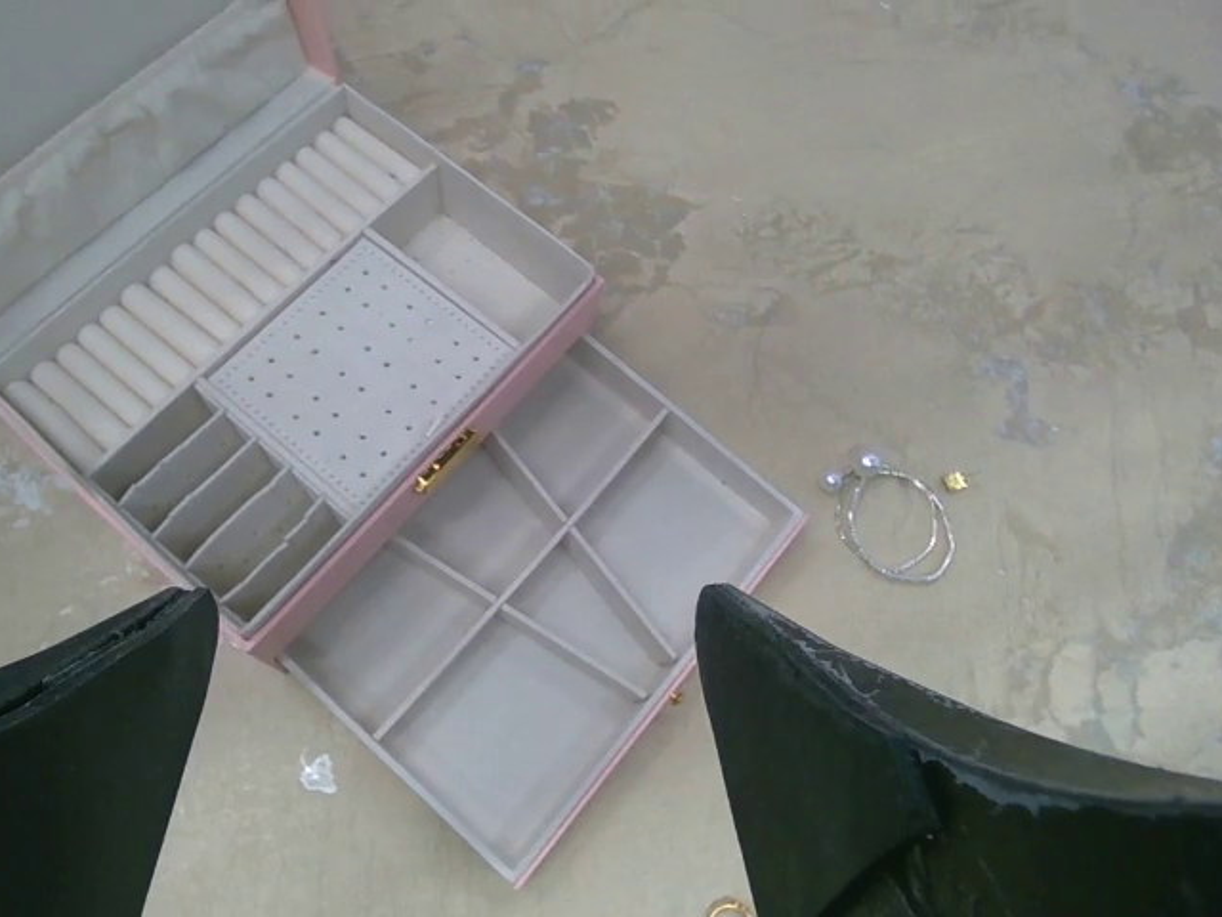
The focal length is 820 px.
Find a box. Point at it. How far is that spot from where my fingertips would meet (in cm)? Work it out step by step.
Where the fingertips would meet: pixel (452, 605), depth: about 14.8 cm
Box: pixel (243, 304), depth: about 38.0 cm
Ahead = object depth - fingertip depth = 38.0 - 14.8 = 23.2 cm
Right of the fingertips: about -10.9 cm
Down from the fingertips: about -10.0 cm
Straight-line distance = sqrt(ahead^2 + right^2 + down^2) = sqrt(23.2^2 + (-10.9)^2 + (-10.0)^2) = 27.5 cm
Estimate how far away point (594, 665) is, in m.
0.38
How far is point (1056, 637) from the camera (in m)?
0.41
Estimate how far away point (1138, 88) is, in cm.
54.6
